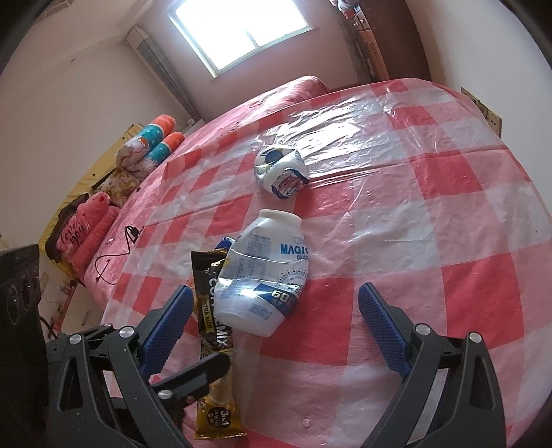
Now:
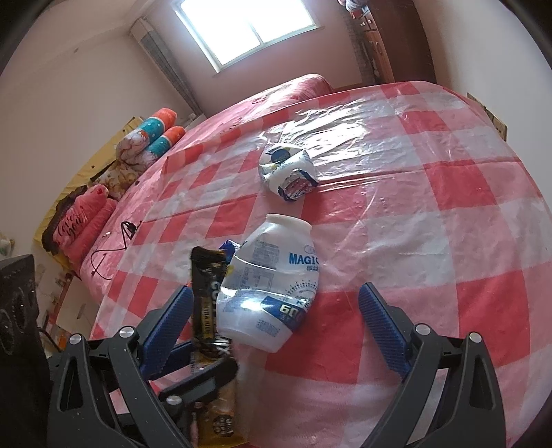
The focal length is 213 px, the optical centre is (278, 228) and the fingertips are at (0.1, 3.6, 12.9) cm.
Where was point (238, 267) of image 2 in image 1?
[233, 259]
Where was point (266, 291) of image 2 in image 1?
[260, 279]
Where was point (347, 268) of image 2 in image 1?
[335, 257]
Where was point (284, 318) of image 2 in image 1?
[276, 302]
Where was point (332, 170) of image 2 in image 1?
[322, 167]
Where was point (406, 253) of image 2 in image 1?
[392, 240]
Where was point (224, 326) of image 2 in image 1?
[220, 311]
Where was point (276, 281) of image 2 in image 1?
[268, 270]
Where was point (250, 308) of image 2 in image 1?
[245, 294]
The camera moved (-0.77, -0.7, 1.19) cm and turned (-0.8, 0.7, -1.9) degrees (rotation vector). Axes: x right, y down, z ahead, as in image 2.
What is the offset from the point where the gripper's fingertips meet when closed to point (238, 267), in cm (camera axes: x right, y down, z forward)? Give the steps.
In image 1: (233, 259)
Lens distortion: too large to triangulate
Depth ≈ 13.7 cm
Right of the camera = (x − centre x) × depth ÷ focal length = (238 − 278) × 13.7 ÷ 213 = -2.6 cm
Down from the camera = (y − centre y) × depth ÷ focal length = (267 − 228) × 13.7 ÷ 213 = 2.5 cm
From the fingertips = (right, down, depth) − fingertips = (-2.6, 2.5, 13.7) − (0.1, 3.6, 12.9) = (-2.7, -1.1, 0.8) cm
If I closed now, would that point be between the fingertips? maybe
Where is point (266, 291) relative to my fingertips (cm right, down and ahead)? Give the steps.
In image 1: (260, 279)
Lens distortion: small
Without the rotation = (260, 279) rotated by (0.8, -0.7, 1.9) degrees = (256, 275)
Disparity in y = 275 − 291 = -16 px
Pixels from centre = 275 − 228 = 47 px
Depth = (focal length × move down − pixels from centre × move ahead) ÷ disparity = (213 × (-0.7) − 47 × 1.19) ÷ (-16) = (-149.1 − 55.93) ÷ (-16) = -205.03 ÷ (-16) = 12.8 cm
Right of the camera = (x − centre x) × depth ÷ focal length = (266 − 278) × 12.8 ÷ 213 = -0.7 cm
Down from the camera = (y − centre y) × depth ÷ focal length = (291 − 228) × 12.8 ÷ 213 = 3.8 cm
From the fingertips = (right, down, depth) − fingertips = (-0.7, 3.8, 12.8) − (0.1, 3.6, 12.9) = (-0.8, 0.2, -0.1) cm
If I closed now, would that point be between the fingertips? yes
